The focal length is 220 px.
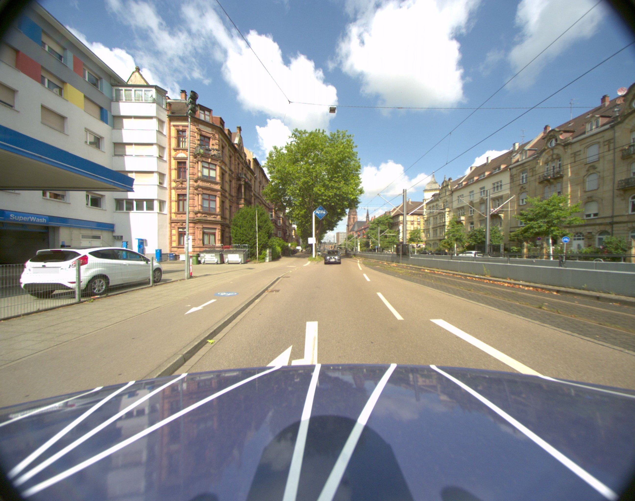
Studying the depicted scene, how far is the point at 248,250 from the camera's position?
23360 millimetres

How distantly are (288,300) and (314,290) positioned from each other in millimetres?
1776

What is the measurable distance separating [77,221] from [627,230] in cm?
5561

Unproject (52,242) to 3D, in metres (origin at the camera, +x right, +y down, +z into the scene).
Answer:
(-21.17, -0.86, 17.72)

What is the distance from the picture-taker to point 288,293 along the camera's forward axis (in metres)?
8.80

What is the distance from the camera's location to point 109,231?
22064 mm

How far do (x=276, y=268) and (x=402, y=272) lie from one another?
407 inches

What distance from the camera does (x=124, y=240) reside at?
22.7 meters

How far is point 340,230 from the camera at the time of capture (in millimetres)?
54438

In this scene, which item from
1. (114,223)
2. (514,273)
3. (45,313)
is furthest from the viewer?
(114,223)

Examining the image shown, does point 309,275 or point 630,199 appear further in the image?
point 630,199

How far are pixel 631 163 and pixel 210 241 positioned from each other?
47642 mm

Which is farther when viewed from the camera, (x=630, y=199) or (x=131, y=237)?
(x=630, y=199)

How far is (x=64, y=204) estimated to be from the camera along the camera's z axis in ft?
59.2

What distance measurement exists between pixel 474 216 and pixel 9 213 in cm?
6434

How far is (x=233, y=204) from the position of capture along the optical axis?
31.4 m

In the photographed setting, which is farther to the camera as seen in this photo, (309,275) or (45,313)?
(309,275)

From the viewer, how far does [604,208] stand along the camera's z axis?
27.1 meters

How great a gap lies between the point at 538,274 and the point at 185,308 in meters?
12.0

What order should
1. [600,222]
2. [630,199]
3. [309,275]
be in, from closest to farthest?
[309,275], [630,199], [600,222]

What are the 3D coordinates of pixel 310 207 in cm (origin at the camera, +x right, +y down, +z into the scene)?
(-138, -770, 3803)

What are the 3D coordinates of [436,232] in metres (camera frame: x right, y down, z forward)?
(33.64, -5.91, 63.68)

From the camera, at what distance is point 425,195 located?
6901cm
